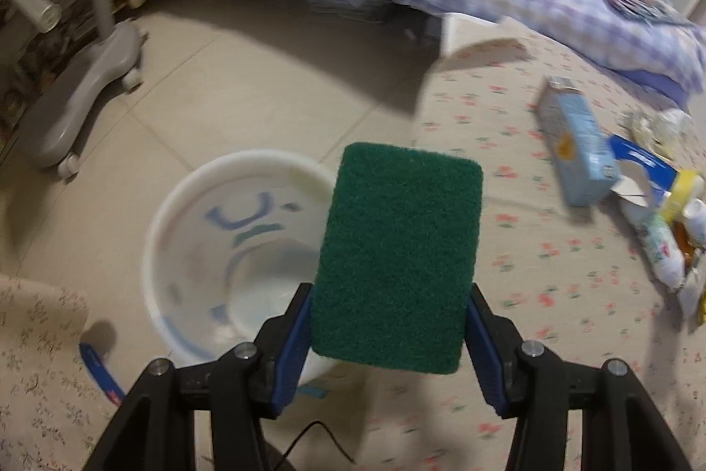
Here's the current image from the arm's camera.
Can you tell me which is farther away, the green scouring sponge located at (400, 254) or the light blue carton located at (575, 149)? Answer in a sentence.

As for the green scouring sponge located at (400, 254) and the light blue carton located at (575, 149), the farther away is the light blue carton.

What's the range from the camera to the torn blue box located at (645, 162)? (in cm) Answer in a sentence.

The torn blue box located at (645, 162) sits 21.8 cm from the camera.

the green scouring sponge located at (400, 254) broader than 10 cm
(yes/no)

no

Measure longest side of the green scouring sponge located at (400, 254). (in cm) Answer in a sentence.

The true length of the green scouring sponge located at (400, 254), not its pixel size, is 8.1 cm.

